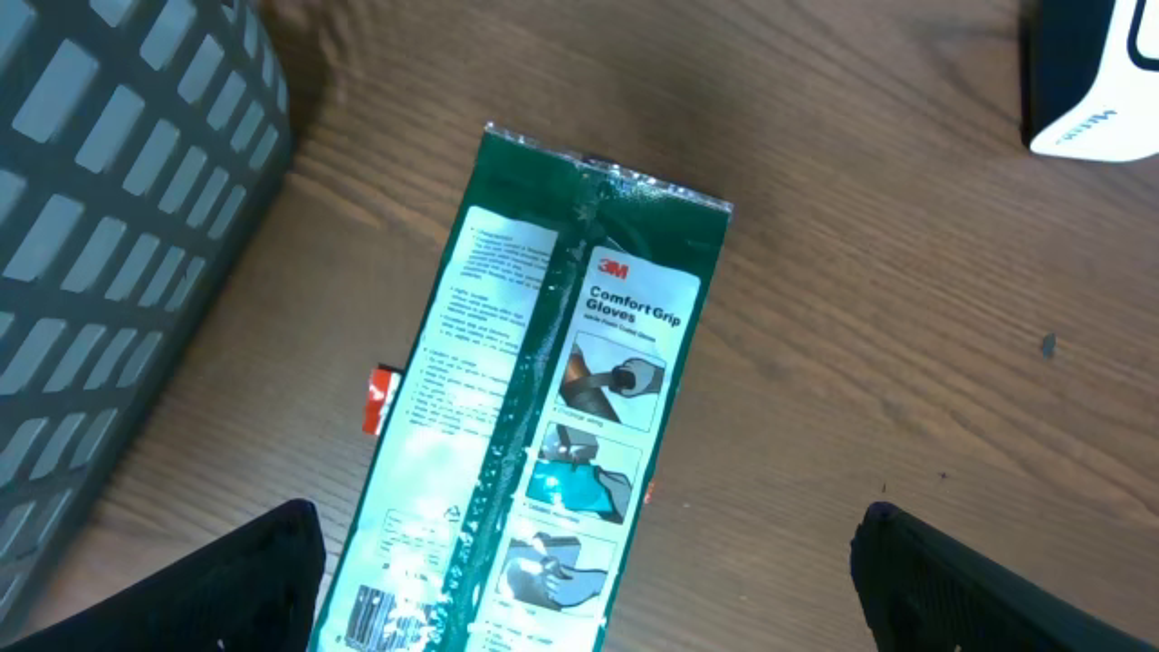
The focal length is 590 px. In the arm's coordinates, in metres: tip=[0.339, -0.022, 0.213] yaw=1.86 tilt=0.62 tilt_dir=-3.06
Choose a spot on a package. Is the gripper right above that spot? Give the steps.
Package: at (564, 363)
Going straight down, the gripper lands at: (522, 456)
Error right in the image ≈ 0.020 m
Error up in the image ≈ 0.046 m
Image right, in the arm's axes = (cos(yaw), sin(yaw)) = (cos(1.86), sin(1.86)) = (-0.285, 0.958)
Image up, in the arm's axes = (-sin(yaw), cos(yaw)) = (-0.958, -0.285)
Move = error right · image right + error up · image up = 0.020 · (-0.285, 0.958) + 0.046 · (-0.958, -0.285) = (-0.050, 0.006) m
Goal = tip + move = (0.339, -0.022) + (-0.050, 0.006) = (0.289, -0.016) m
Distance to move = √((-0.050)² + 0.006²) = 0.050 m
Lined up (within 0.02 m)? 0.050 ≥ 0.02, so no
